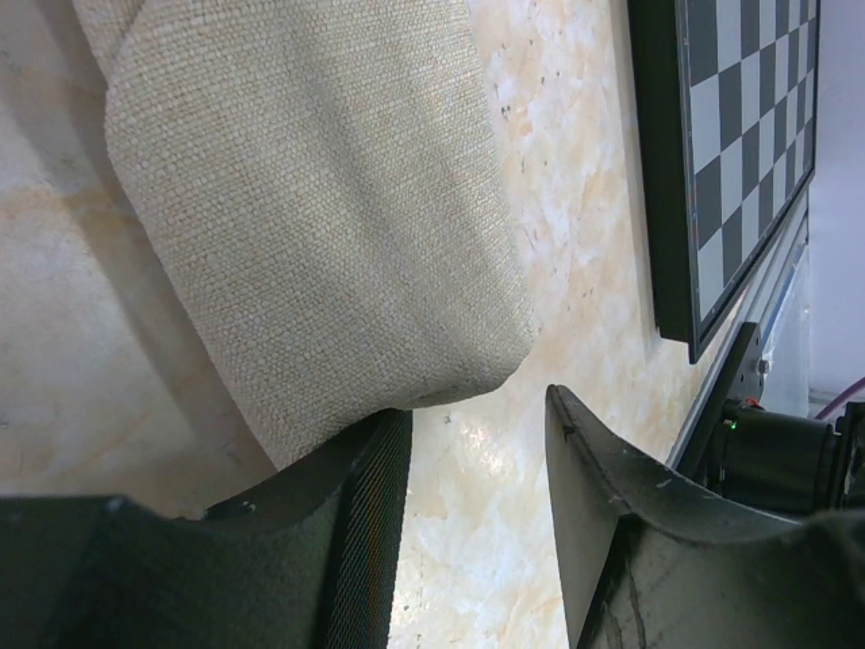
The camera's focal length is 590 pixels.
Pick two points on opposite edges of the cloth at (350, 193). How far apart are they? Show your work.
Real span ≈ 7.0 cm
Endpoints: (150, 240), (497, 159)
Span in pixels = √((497 - 150)² + (240 - 159)²) = 356 px
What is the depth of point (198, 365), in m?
0.109
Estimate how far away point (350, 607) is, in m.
0.079
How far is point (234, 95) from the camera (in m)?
0.090
